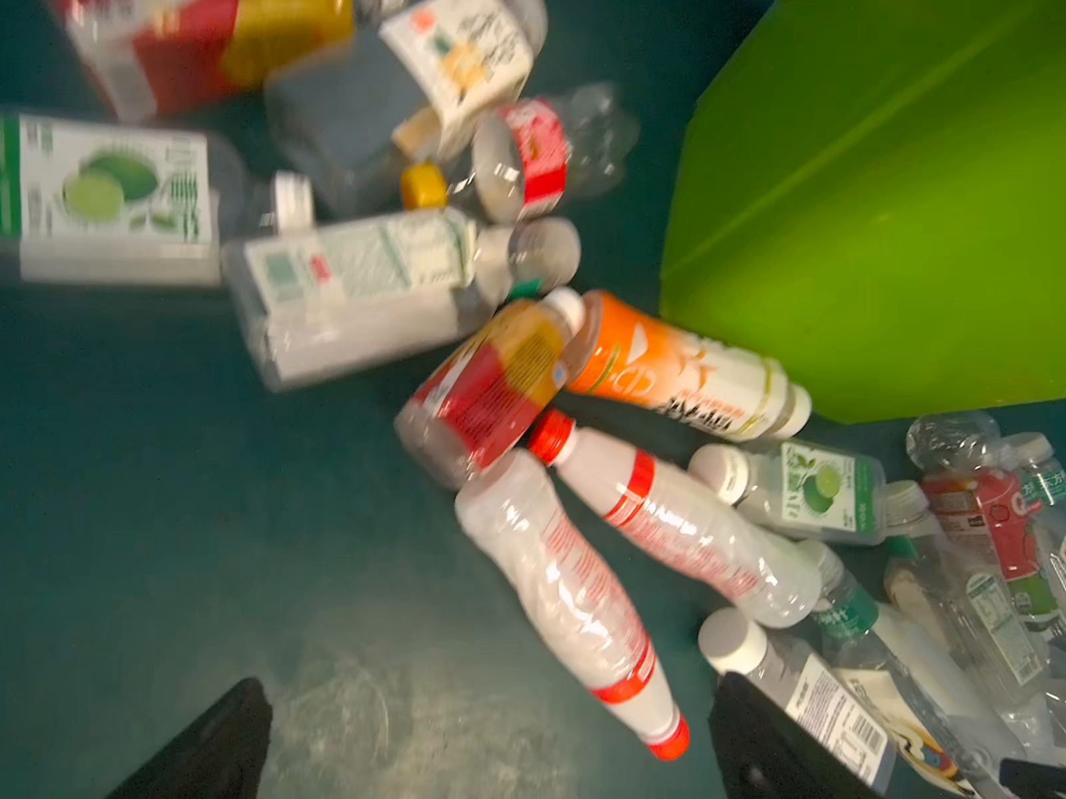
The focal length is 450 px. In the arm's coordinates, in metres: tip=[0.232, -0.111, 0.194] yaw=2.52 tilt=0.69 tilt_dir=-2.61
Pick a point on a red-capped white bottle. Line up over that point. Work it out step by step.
Red-capped white bottle: pixel (639, 492)
Going straight down, the gripper lands at: (382, 577)
Error right in the image: about 0.144 m
Error up in the image: about 0.046 m
Image right, in the arm's axes = (cos(yaw), sin(yaw)) = (cos(2.52), sin(2.52)) = (-0.813, 0.582)
Image up, in the arm's axes = (-sin(yaw), cos(yaw)) = (-0.582, -0.813)
Move = error right * image right + error up * image up = 0.144 * (-0.813, 0.582) + 0.046 * (-0.582, -0.813) = (-0.144, 0.046) m
New position = tip + move = (0.232, -0.111) + (-0.144, 0.046) = (0.088, -0.065) m
Length of the move = sqrt((-0.144)^2 + 0.046^2) = 0.151 m
Lined up before the move (within 0.02 m)? 0.151 >= 0.02, so no
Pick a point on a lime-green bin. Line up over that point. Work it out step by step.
Lime-green bin: pixel (902, 240)
Going straight down, the gripper lands at: (382, 577)
Error right in the image: about 0.220 m
Error up in the image: about 0.154 m
Image right, in the arm's axes = (cos(yaw), sin(yaw)) = (cos(2.52), sin(2.52)) = (-0.813, 0.582)
Image up, in the arm's axes = (-sin(yaw), cos(yaw)) = (-0.582, -0.813)
Move = error right * image right + error up * image up = 0.220 * (-0.813, 0.582) + 0.154 * (-0.582, -0.813) = (-0.268, 0.003) m
New position = tip + move = (0.232, -0.111) + (-0.268, 0.003) = (-0.036, -0.108) m
Length of the move = sqrt((-0.268)^2 + 0.003^2) = 0.268 m
Lined up before the move (within 0.02 m)? 0.268 >= 0.02, so no
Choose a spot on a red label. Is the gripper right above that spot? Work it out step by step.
Red label: pixel (533, 123)
Going straight down, the gripper lands at: (382, 577)
Error right in the image: about 0.076 m
Error up in the image: about 0.255 m
Image right, in the arm's axes = (cos(yaw), sin(yaw)) = (cos(2.52), sin(2.52)) = (-0.813, 0.582)
Image up, in the arm's axes = (-sin(yaw), cos(yaw)) = (-0.582, -0.813)
Move = error right * image right + error up * image up = 0.076 * (-0.813, 0.582) + 0.255 * (-0.582, -0.813) = (-0.210, -0.163) m
New position = tip + move = (0.232, -0.111) + (-0.210, -0.163) = (0.022, -0.274) m
Length of the move = sqrt((-0.210)^2 + (-0.163)^2) = 0.266 m
Lined up (within 0.02 m)? 0.266 >= 0.02, so no
